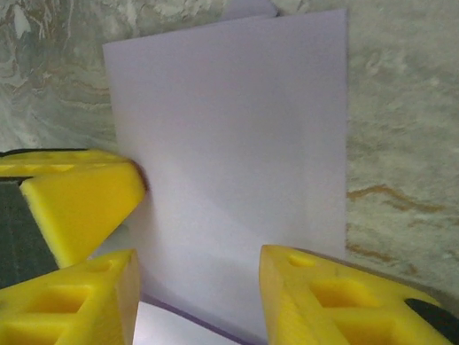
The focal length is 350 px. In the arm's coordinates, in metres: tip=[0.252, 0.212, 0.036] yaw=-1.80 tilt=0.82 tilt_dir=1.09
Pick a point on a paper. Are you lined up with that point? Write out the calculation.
Paper: at (229, 109)
Spot straight below the gripper: (250, 232)
Offset right in the picture ≈ -0.008 m
Offset up in the picture ≈ 0.038 m
Picture right, in the arm's axes = (cos(yaw), sin(yaw)) = (cos(-1.80), sin(-1.80)) = (-0.227, -0.974)
Picture up, in the arm's axes = (-sin(yaw), cos(yaw)) = (0.974, -0.227)
Move = offset right × picture right + offset up × picture up = -0.008 × (-0.227, -0.974) + 0.038 × (0.974, -0.227) = (0.039, -0.001) m
New position = tip + move = (0.252, 0.212) + (0.039, -0.001) = (0.291, 0.211) m
Distance to move = √(0.039² + (-0.001)²) = 0.039 m
Lined up (within 0.02 m)? 0.039 ≥ 0.02, so no
